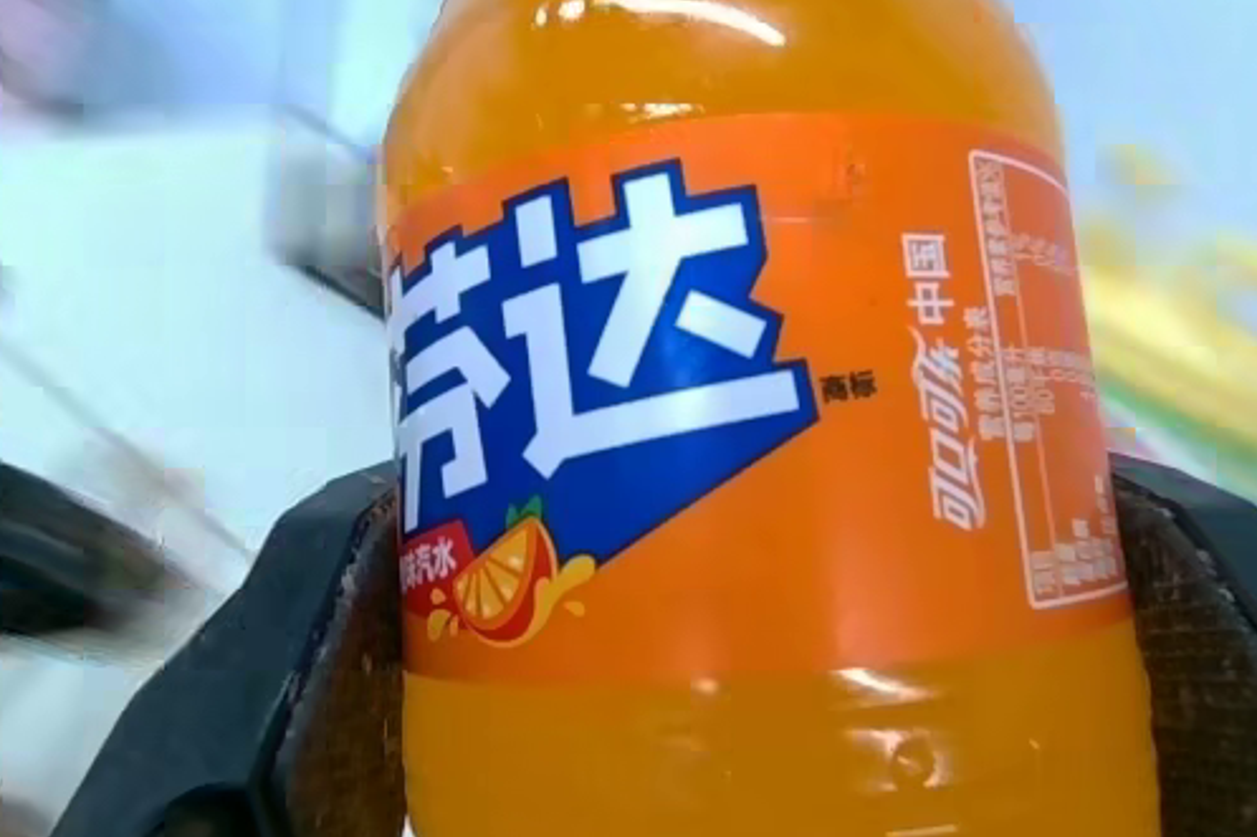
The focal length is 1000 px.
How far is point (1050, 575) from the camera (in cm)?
7.0
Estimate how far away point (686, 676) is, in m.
0.07
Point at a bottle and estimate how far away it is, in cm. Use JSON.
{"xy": [777, 704], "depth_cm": 6.4}
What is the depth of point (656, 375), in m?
0.07
